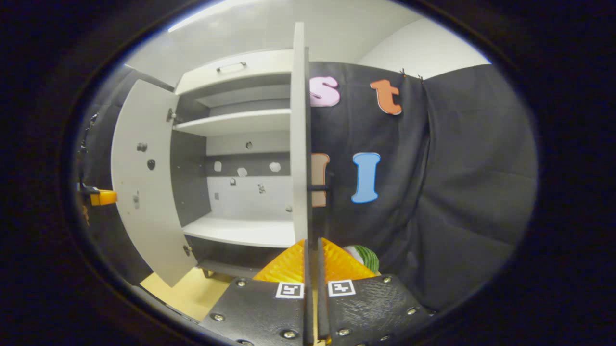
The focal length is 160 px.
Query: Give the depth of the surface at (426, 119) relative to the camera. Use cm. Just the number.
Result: 52.1
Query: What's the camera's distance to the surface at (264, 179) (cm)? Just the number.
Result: 56.7
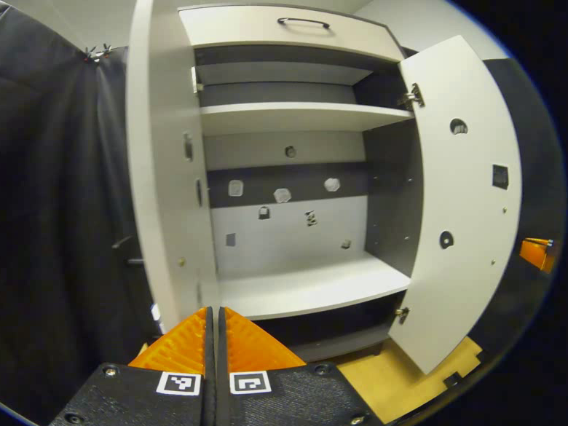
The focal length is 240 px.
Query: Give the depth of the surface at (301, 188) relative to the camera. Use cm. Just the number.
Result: 53.1
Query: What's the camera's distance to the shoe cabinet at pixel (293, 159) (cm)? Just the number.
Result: 51.5
